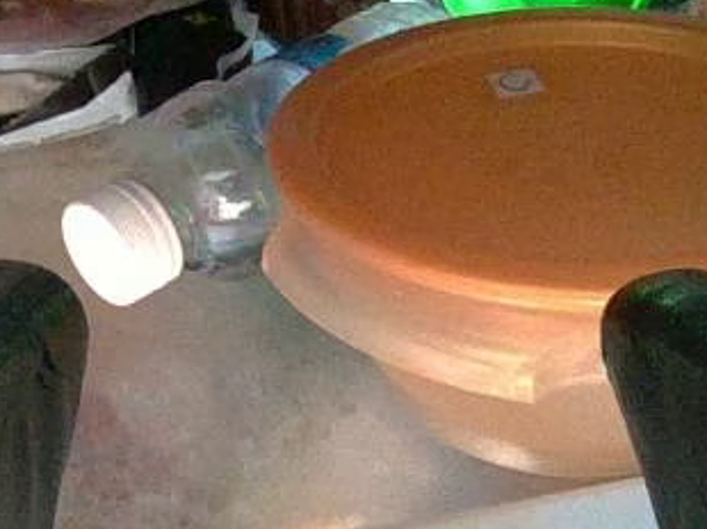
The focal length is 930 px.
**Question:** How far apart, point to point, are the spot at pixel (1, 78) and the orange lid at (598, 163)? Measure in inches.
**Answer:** 8.6 in

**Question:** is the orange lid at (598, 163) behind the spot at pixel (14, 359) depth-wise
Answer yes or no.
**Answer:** Yes

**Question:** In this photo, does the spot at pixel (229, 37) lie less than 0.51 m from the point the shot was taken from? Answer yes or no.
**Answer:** Yes

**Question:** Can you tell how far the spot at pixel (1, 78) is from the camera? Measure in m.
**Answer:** 0.318 m

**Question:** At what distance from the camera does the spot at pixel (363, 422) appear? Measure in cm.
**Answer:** 19.7 cm

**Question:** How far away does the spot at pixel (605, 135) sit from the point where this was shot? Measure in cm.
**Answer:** 20.2 cm

